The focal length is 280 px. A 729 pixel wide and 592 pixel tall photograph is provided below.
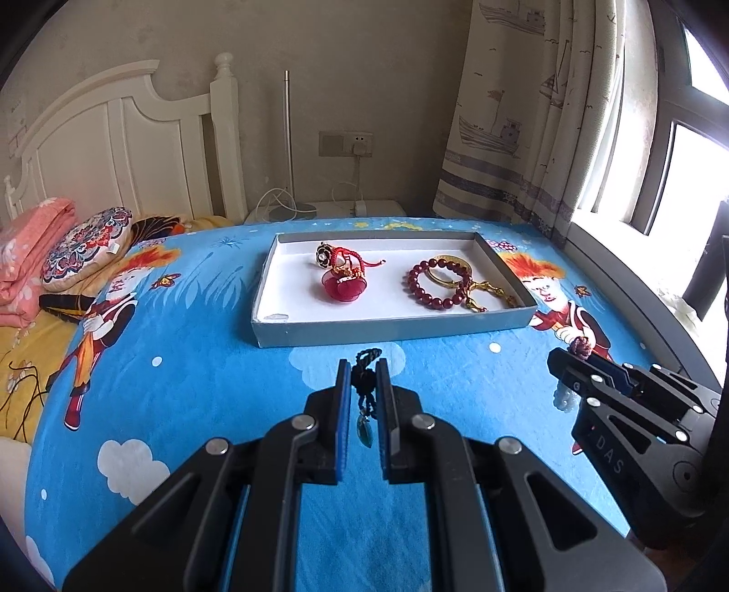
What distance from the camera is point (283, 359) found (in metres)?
0.240

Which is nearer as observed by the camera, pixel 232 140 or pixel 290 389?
pixel 290 389

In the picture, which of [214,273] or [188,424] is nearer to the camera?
[188,424]

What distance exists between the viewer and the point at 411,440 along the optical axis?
2.77 inches

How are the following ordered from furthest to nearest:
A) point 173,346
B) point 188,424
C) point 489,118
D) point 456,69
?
point 456,69 → point 489,118 → point 173,346 → point 188,424

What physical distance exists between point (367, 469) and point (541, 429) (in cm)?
15.1

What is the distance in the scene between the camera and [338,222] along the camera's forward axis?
44.4cm

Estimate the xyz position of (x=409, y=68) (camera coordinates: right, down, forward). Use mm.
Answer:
(150, -742, 663)

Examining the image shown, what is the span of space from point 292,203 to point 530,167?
68.5 centimetres

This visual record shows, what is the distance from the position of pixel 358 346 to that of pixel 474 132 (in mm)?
621

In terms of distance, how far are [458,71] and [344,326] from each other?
0.958m

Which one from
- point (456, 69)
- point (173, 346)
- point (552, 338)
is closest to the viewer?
point (173, 346)

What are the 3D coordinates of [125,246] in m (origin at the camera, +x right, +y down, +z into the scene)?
(-0.686, -0.155, 0.586)

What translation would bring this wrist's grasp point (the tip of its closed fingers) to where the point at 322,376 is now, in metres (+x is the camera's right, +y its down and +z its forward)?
(-0.034, 0.030, 0.098)

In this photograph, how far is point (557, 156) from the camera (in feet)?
1.276

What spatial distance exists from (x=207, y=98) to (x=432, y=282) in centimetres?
84.2

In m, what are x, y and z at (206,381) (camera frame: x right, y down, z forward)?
(-0.139, 0.072, 0.214)

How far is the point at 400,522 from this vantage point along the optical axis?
0.139 m

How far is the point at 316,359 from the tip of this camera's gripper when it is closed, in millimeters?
120

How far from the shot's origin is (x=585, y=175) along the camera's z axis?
34.1 cm

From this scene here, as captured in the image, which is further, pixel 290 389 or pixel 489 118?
pixel 489 118

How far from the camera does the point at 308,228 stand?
423mm

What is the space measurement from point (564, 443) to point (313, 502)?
0.208 metres

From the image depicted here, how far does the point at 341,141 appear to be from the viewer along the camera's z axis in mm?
809

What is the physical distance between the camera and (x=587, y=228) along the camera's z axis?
1.272 ft

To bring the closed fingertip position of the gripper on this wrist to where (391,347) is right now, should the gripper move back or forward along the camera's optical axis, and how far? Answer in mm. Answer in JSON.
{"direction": "forward", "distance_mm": 125}

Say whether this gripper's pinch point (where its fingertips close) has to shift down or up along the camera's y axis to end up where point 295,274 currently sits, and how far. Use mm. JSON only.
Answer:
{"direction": "up", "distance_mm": 65}
